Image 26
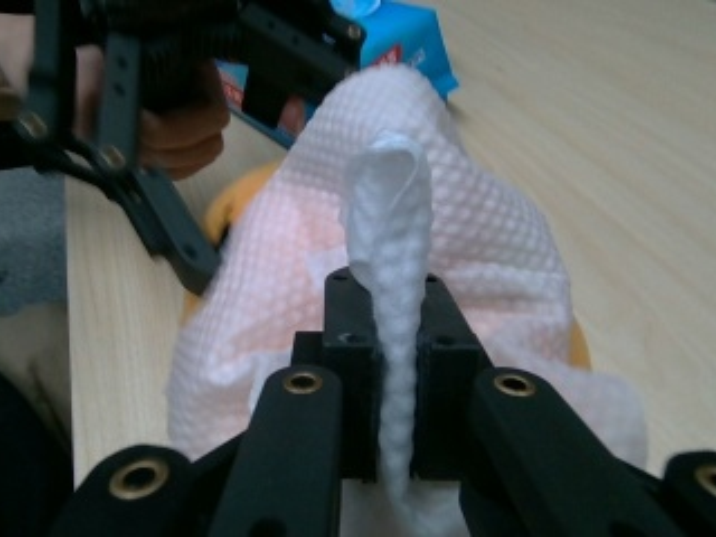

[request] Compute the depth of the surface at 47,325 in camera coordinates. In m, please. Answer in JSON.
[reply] {"result_m": 0.332}
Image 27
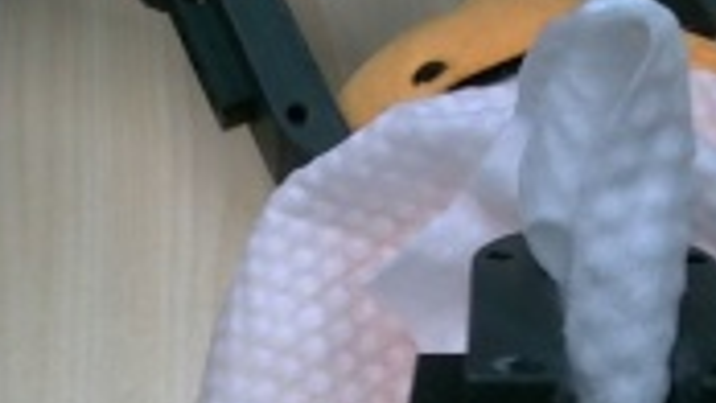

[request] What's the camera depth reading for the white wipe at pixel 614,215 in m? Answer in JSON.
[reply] {"result_m": 0.080}
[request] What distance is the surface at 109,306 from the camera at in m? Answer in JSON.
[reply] {"result_m": 0.230}
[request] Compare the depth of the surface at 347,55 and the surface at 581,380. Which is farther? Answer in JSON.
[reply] {"result": "surface at 347,55"}
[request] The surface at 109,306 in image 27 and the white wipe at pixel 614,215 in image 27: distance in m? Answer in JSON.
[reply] {"result_m": 0.173}
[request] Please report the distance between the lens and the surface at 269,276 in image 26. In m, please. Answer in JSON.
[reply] {"result_m": 0.101}
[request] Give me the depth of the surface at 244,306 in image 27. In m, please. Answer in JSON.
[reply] {"result_m": 0.102}
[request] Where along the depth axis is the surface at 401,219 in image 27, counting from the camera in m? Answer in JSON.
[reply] {"result_m": 0.104}
